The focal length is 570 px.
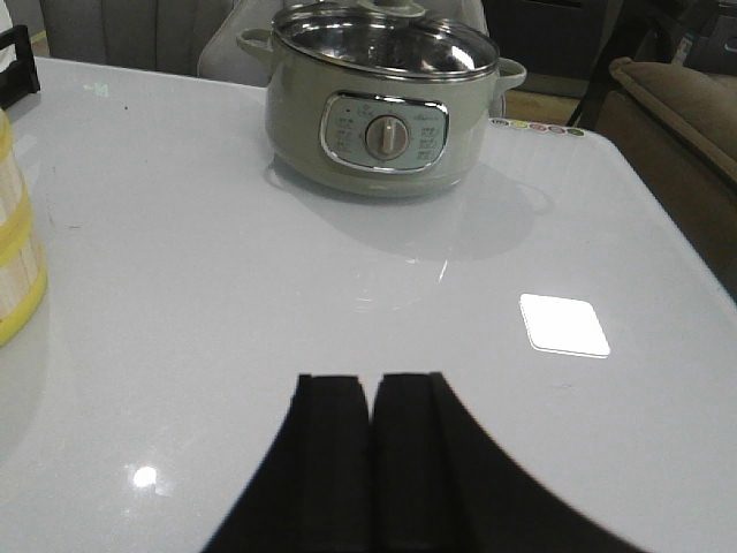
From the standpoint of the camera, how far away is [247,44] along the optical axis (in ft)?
1.911

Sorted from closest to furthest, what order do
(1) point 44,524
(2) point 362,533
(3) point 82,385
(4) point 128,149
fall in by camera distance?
(2) point 362,533 → (1) point 44,524 → (3) point 82,385 → (4) point 128,149

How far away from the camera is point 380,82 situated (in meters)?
0.511

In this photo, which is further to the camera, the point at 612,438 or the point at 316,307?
the point at 316,307

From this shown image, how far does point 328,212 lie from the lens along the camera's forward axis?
57.5 cm

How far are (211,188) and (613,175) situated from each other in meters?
0.506

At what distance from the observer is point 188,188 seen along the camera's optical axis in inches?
22.73

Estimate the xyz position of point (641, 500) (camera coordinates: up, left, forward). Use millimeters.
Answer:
(-145, -170, 351)

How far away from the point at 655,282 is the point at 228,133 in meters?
0.500

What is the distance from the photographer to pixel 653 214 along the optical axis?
2.182 ft

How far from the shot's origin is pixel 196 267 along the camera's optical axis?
477mm

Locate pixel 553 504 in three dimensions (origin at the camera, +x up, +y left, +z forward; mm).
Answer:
(-32, -25, 76)

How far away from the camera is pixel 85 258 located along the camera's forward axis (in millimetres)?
469

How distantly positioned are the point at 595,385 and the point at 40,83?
73.8 cm

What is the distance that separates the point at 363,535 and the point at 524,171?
68.7 centimetres

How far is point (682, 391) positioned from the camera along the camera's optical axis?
43.2 centimetres

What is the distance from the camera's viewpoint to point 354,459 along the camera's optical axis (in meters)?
0.091

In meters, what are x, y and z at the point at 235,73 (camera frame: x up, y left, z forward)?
(0.290, 0.198, 0.871)

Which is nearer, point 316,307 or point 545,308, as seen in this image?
point 316,307

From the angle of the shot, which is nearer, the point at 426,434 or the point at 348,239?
the point at 426,434

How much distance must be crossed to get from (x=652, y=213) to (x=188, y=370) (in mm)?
550

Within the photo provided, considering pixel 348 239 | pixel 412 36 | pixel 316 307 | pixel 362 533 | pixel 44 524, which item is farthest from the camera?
pixel 412 36

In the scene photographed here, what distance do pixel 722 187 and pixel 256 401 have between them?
43.12 inches
